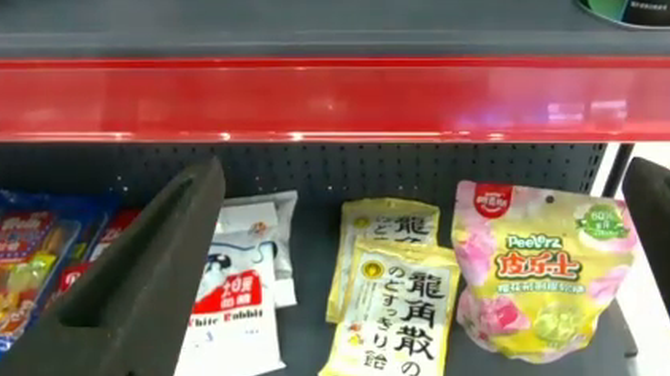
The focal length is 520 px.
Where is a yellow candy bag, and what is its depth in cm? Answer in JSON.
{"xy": [543, 240], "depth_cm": 49.5}
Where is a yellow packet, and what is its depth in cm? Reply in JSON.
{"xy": [388, 352], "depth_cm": 56.1}
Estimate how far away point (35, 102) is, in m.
0.25
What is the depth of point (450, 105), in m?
0.24
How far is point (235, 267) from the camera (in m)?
0.61
